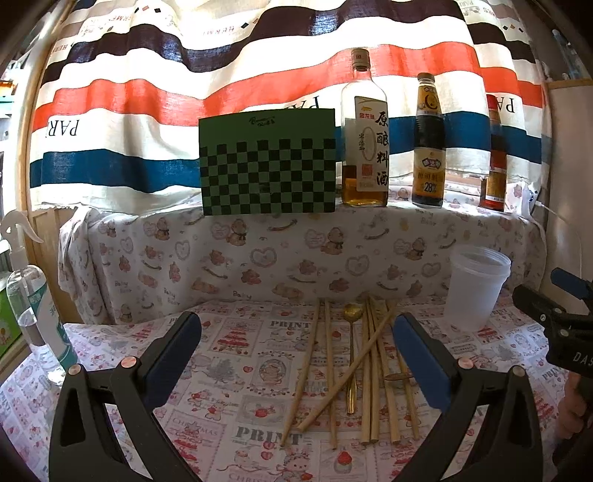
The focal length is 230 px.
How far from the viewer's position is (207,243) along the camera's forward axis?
0.315 m

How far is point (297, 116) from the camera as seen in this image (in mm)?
240

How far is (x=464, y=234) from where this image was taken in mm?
303

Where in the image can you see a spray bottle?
(35, 308)

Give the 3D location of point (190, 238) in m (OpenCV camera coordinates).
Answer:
(-0.157, -0.014, 0.316)

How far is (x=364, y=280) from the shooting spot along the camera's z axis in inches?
12.94

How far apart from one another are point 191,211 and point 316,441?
0.327 metres

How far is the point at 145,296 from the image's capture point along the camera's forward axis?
0.360m

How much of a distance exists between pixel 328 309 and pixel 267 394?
0.541 ft

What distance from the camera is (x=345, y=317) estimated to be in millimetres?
300

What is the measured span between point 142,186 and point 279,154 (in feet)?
0.819

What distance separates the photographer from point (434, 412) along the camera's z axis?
0.453 feet

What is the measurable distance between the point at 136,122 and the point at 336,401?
465 mm

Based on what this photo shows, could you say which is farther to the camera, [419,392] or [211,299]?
[211,299]

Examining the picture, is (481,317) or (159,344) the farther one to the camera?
(481,317)

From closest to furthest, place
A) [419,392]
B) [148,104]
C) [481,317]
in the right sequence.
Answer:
[419,392] < [481,317] < [148,104]

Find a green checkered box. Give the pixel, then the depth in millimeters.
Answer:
(268,161), 261 millimeters

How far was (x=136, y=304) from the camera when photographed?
1.177ft

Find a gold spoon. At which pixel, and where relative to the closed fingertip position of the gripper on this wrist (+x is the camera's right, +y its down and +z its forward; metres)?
(351, 356), offset (0.064, 0.088, 0.101)

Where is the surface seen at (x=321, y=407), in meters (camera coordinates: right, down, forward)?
(0.023, 0.136, 0.159)
